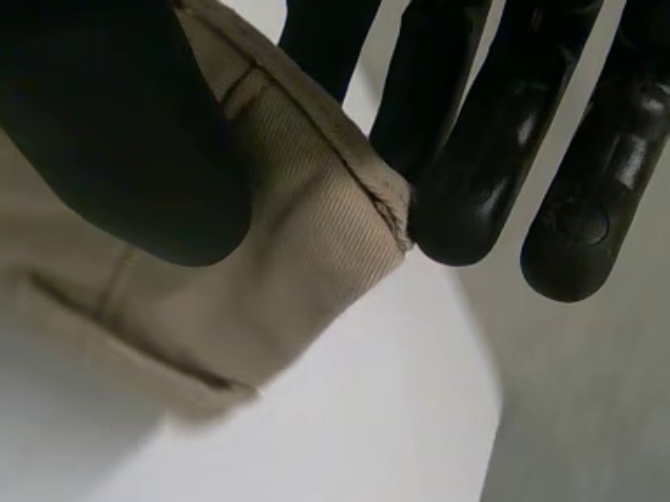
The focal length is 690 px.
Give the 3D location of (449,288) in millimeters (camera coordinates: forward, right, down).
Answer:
(655, 110, 36)

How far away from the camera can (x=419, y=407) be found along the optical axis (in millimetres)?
544

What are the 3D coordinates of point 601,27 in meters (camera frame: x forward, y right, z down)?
(0.577, 0.224, -0.188)

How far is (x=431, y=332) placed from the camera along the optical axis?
60.7 centimetres

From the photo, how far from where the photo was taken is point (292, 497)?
0.397m

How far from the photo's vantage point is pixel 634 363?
650mm

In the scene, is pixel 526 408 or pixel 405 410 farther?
pixel 526 408

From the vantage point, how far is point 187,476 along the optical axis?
1.129ft

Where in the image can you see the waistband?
(309, 215)

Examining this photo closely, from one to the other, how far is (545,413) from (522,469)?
0.074 meters

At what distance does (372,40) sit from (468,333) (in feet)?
0.959

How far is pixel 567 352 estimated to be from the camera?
2.195ft

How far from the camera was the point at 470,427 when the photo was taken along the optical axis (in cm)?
61.3

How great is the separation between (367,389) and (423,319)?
0.126 meters

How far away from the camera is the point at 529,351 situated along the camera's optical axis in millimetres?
682

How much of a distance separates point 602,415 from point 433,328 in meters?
0.213
